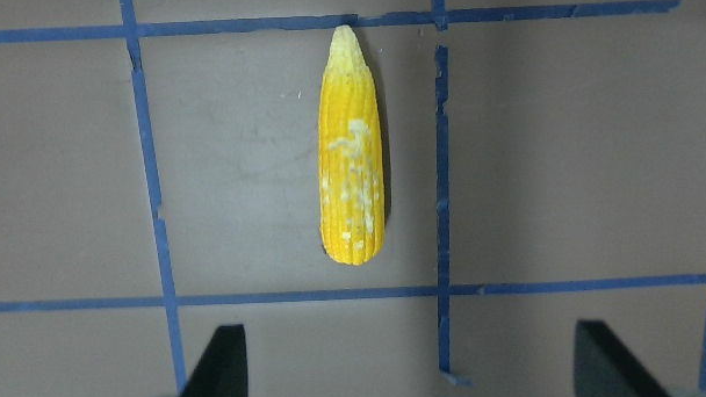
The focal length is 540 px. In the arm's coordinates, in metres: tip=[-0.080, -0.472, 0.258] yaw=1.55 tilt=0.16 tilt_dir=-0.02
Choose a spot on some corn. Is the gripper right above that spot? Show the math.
Corn: pixel (350, 138)
Going straight down, the gripper lands at: (380, 129)
Gap right in the image ≈ -0.022 m
Gap up in the image ≈ -0.002 m
Image right, in the arm's axes = (cos(yaw), sin(yaw)) = (cos(1.55), sin(1.55)) = (0.021, 1.000)
Image up, in the arm's axes = (-sin(yaw), cos(yaw)) = (-1.000, 0.021)
Move = gap right · image right + gap up · image up = -0.022 · (0.021, 1.000) + (-0.002) · (-1.000, 0.021) = (0.002, -0.022) m
New position = tip + move = (-0.080, -0.472) + (0.002, -0.022) = (-0.078, -0.494) m
Distance to move = √(0.002² + (-0.022)²) = 0.022 m
Lined up (within 0.02 m)? 0.022 ≥ 0.02, so no
